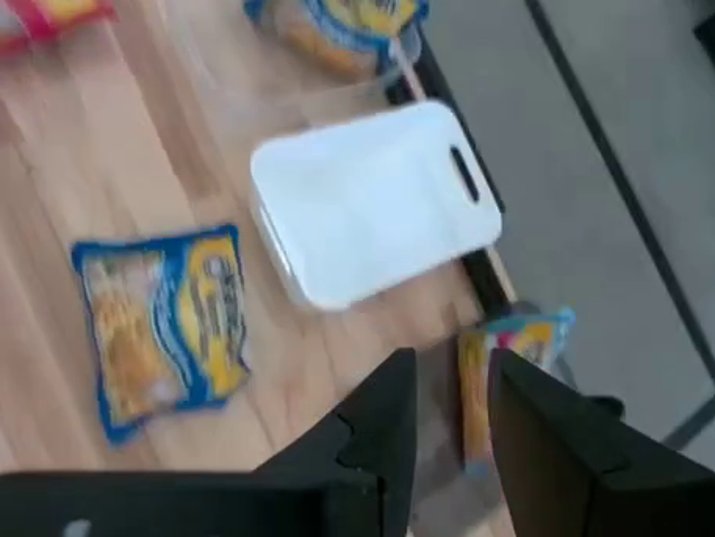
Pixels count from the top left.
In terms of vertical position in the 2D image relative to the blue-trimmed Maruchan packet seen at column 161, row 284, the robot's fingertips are further down.
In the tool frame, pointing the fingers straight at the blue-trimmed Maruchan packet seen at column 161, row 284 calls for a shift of 0.194 m left and 0.076 m down.
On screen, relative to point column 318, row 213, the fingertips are lower.
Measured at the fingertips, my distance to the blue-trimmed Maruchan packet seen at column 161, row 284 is 0.330 m.
